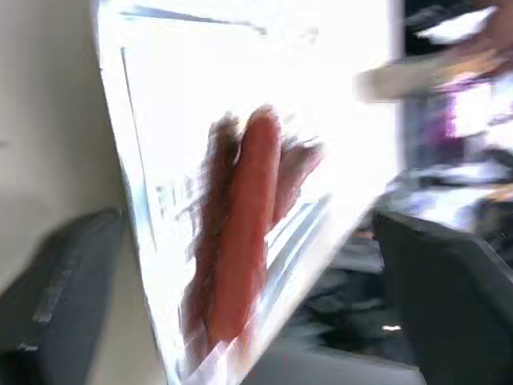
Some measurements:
Hey, how wide's the red sausage at column 242, row 257, in inches? Just the number.
0.6
Guess the length of the red sausage at column 242, row 257. [inches] Just the number.
3.2
